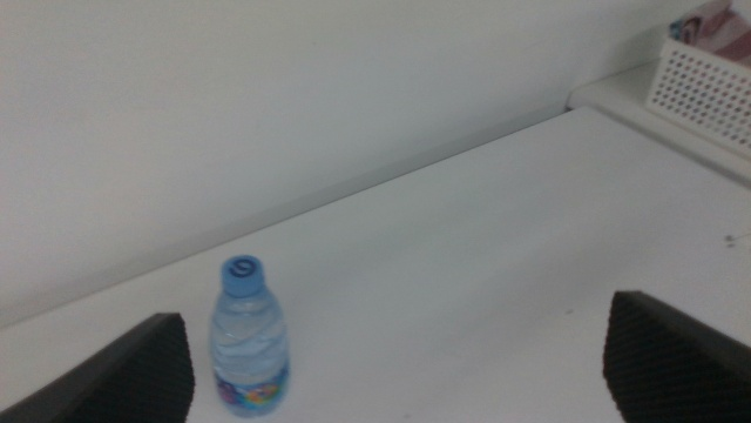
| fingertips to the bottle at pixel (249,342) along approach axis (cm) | 25.9 |
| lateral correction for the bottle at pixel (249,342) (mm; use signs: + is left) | 105 |
